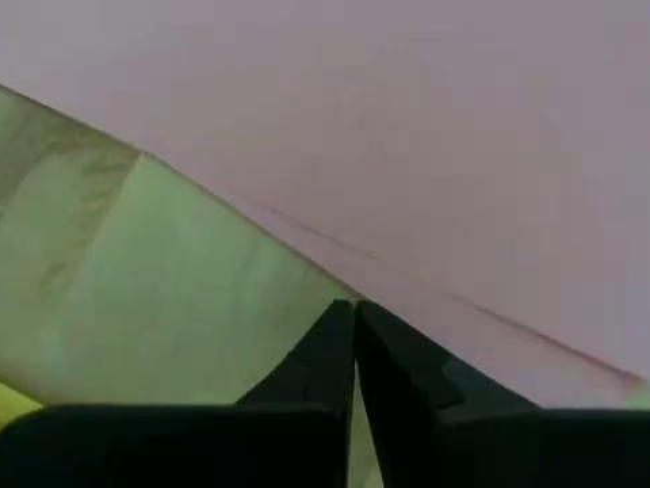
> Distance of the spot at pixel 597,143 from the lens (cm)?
About 10.6 cm
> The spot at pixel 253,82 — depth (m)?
About 0.099 m
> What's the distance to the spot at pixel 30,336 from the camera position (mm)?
About 93 mm
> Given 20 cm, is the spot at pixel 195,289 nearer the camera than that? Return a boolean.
True
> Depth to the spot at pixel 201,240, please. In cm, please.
About 9.7 cm
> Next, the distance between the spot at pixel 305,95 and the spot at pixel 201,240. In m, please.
About 0.040 m
